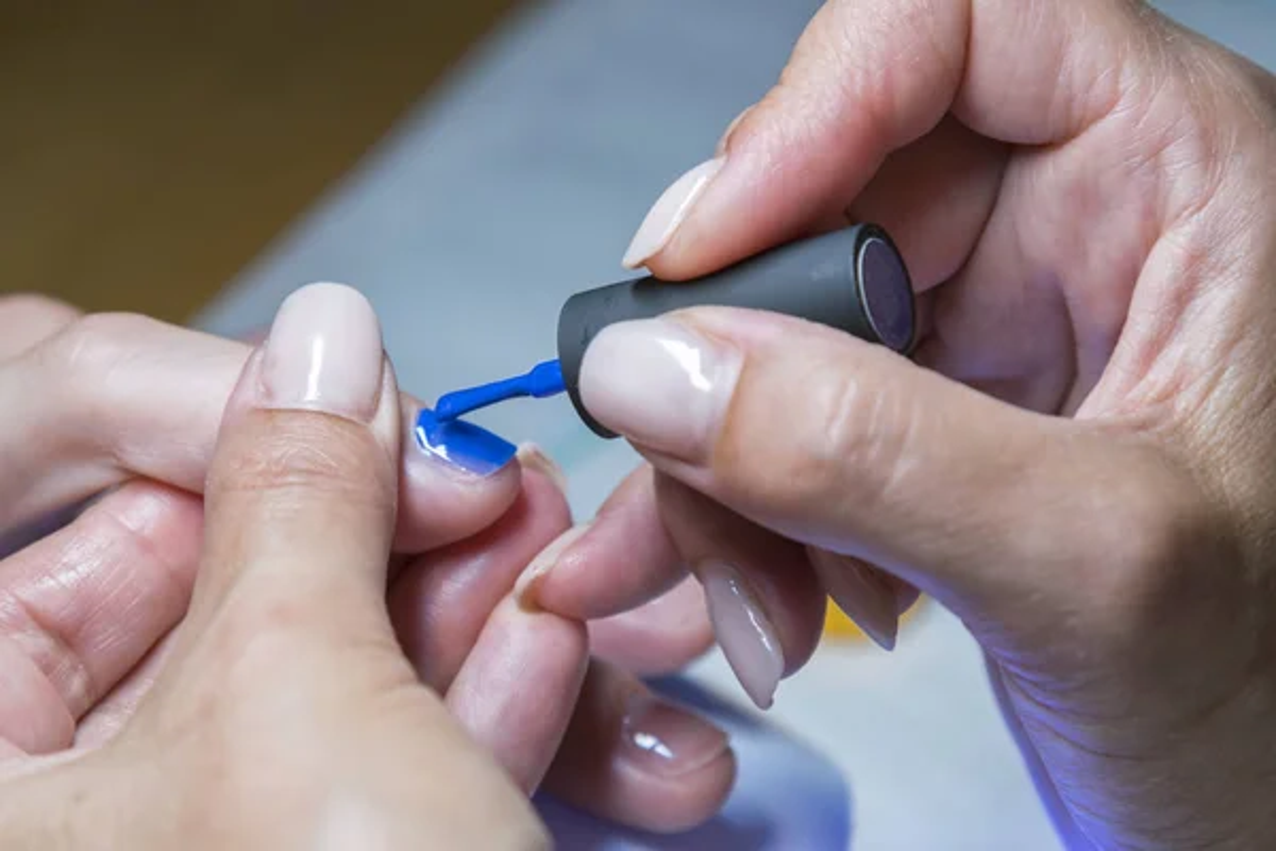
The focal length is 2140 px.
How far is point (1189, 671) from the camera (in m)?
0.24
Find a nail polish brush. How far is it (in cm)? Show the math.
Position in the image: (758, 284)
Edges: (439, 398), (902, 267)
Apparent span = √((902 - 439)² + (398 - 267)²) = 481 px
Physical span ≈ 5.4 cm
Distance from the camera = focal length · physical span / apparent span = 2140 · 5.4 / 481 = 24.0 cm
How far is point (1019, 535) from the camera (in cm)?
22.3
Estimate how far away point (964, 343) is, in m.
0.31
